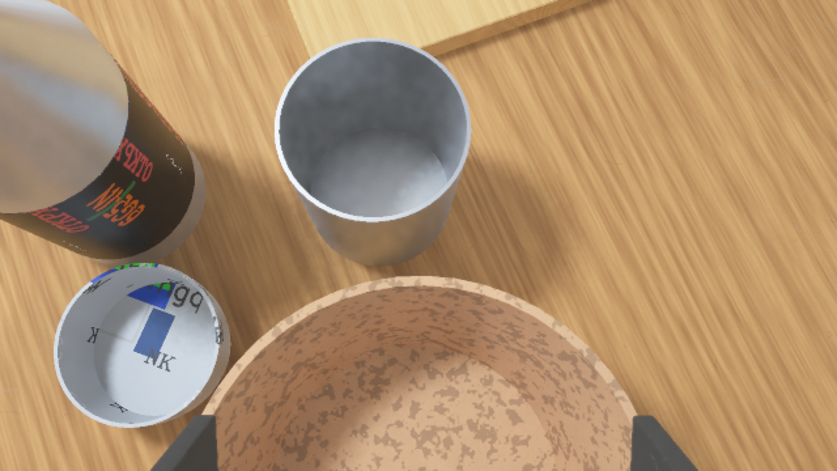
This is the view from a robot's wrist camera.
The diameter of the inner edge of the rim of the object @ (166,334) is 5.1 cm.
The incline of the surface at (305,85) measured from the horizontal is 89 deg.
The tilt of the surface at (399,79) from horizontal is 89 deg.
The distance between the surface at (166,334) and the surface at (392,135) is 11.1 cm.
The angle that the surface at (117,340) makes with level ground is 0 deg.
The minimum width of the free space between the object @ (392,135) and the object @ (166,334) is 4.3 cm.
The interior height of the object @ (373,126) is 6.4 cm.
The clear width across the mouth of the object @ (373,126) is 5.3 cm.
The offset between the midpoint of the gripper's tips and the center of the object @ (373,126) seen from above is 8.9 cm.
